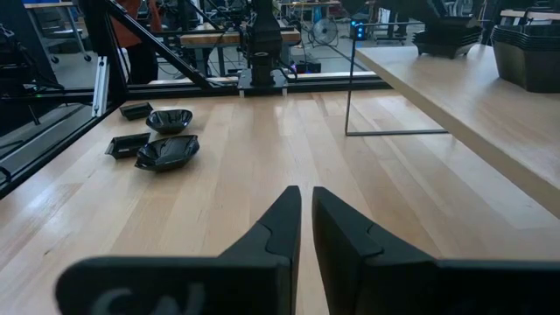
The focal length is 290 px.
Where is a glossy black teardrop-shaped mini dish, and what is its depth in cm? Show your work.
Pixel: (168, 122)
Opposite edges: (146, 121), (190, 121)
Apparent size = 190 - 146 = 44 px
True size ≈ 8.5 cm
Depth = focal length · true size / apparent size = 290 · 8.5 / 44 = 56.0 cm
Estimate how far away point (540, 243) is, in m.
0.294
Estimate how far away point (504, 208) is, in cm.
34.3
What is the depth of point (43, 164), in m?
0.474
